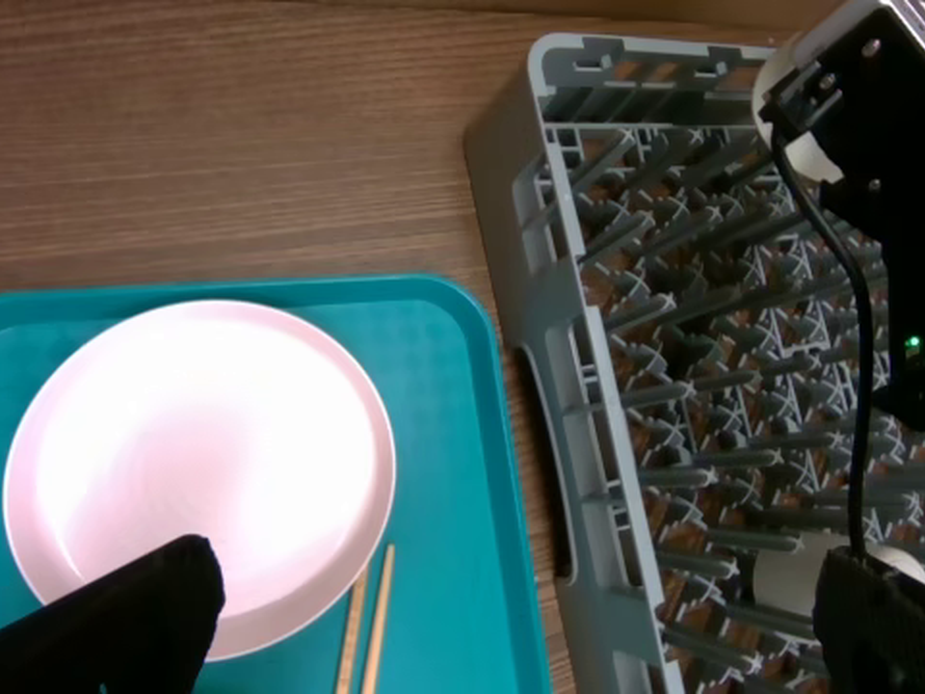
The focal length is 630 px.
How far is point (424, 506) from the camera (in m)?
0.382
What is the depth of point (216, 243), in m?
0.369
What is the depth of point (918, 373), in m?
0.241
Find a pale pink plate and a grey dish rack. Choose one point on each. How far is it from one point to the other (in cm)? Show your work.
Pale pink plate: pixel (203, 430), depth ≈ 34.3 cm
Grey dish rack: pixel (735, 384), depth ≈ 46.6 cm
Gap in the image plane ≈ 33.5 cm
Depth gap = 46.6 - 34.3 = 12.3 cm
Straight-line distance = √(gap in the image plane² + depth gap²) = √(33.5² + 12.3²) = 35.7 cm
